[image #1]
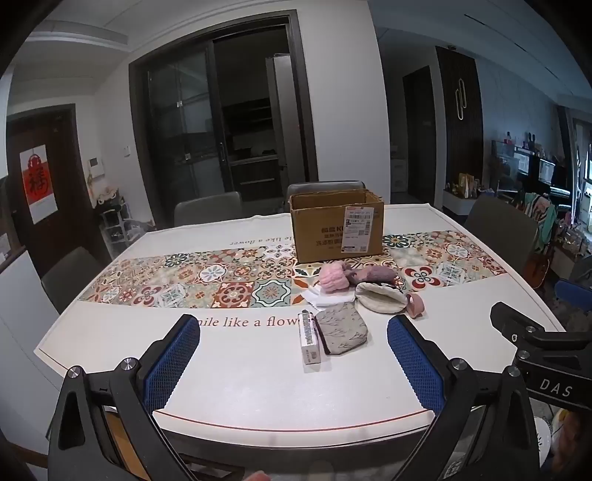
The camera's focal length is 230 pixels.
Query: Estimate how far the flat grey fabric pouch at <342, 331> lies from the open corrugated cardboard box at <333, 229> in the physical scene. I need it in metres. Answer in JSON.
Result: {"estimate_m": 0.268}
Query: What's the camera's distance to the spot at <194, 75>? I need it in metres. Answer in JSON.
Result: {"estimate_m": 1.355}
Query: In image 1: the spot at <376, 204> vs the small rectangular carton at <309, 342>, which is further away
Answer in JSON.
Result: {"estimate": "spot at <376, 204>"}
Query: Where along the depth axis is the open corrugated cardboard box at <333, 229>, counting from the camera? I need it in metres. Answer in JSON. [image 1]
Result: {"estimate_m": 0.553}
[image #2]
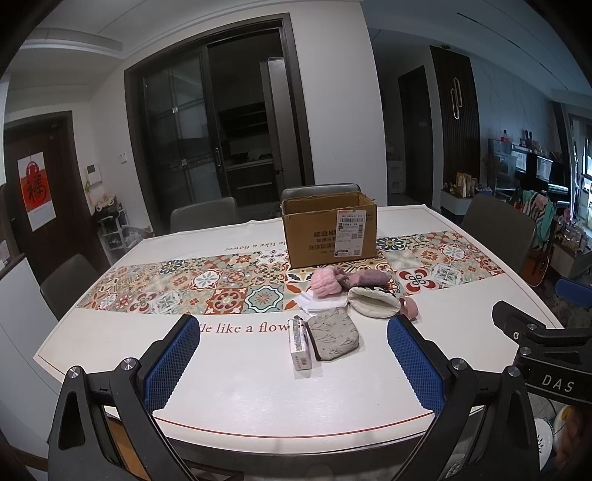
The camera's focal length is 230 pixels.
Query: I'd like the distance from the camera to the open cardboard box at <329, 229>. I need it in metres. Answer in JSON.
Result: {"estimate_m": 0.546}
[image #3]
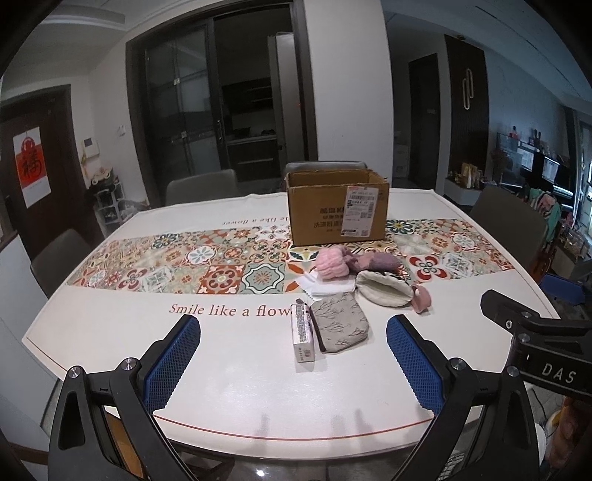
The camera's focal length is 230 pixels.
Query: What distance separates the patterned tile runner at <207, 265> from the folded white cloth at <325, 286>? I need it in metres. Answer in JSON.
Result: {"estimate_m": 0.292}
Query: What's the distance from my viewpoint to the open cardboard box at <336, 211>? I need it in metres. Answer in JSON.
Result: {"estimate_m": 0.499}
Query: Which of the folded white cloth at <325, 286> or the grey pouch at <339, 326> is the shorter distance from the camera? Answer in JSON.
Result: {"estimate": "grey pouch"}
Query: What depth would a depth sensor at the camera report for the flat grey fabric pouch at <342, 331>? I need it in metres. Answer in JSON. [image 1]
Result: {"estimate_m": 0.365}
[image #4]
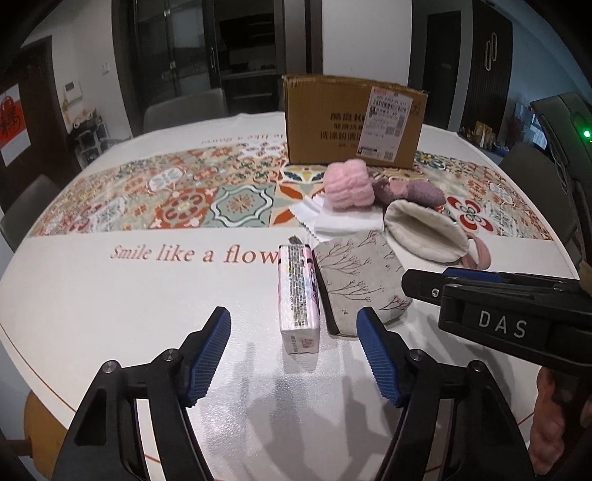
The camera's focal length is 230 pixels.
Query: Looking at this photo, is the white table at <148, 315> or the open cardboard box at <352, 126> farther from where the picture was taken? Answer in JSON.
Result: {"estimate": "open cardboard box"}
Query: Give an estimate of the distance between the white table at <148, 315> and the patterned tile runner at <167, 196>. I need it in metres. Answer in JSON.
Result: {"estimate_m": 0.222}
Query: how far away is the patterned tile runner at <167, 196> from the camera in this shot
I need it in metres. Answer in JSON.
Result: {"estimate_m": 0.332}
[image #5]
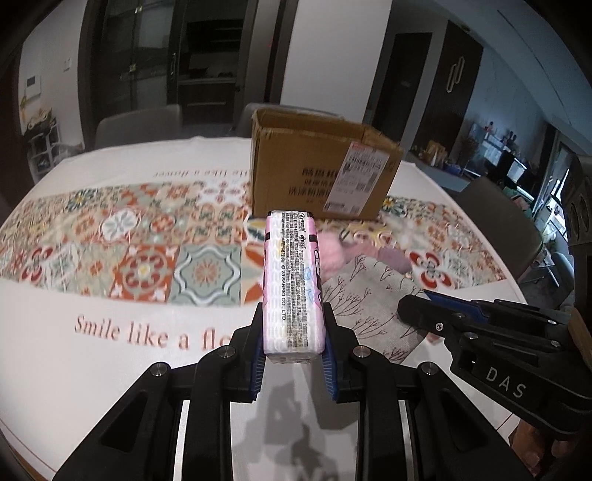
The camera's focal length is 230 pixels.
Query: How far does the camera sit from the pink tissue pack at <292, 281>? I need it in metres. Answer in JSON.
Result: {"estimate_m": 0.097}
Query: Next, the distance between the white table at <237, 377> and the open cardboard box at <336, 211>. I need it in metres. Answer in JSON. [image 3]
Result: {"estimate_m": 0.389}
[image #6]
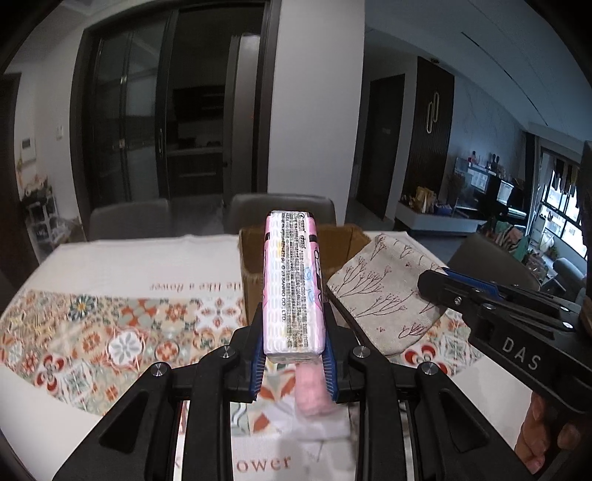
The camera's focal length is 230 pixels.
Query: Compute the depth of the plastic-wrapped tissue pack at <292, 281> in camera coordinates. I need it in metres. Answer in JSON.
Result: {"estimate_m": 0.091}
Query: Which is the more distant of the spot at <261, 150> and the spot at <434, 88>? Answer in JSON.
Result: {"estimate": "spot at <434, 88>"}
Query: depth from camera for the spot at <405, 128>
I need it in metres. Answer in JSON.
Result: {"estimate_m": 2.215}
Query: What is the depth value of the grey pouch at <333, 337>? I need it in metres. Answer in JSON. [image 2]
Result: {"estimate_m": 0.362}
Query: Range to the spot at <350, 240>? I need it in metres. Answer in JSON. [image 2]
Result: {"estimate_m": 0.562}
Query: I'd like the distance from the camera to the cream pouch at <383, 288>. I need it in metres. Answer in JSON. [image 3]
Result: {"estimate_m": 0.374}
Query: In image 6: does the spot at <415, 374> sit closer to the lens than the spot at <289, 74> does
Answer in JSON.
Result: {"estimate": true}
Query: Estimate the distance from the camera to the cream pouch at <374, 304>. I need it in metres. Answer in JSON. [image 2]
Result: {"estimate_m": 0.407}
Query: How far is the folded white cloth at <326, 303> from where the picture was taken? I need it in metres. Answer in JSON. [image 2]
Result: {"estimate_m": 0.437}
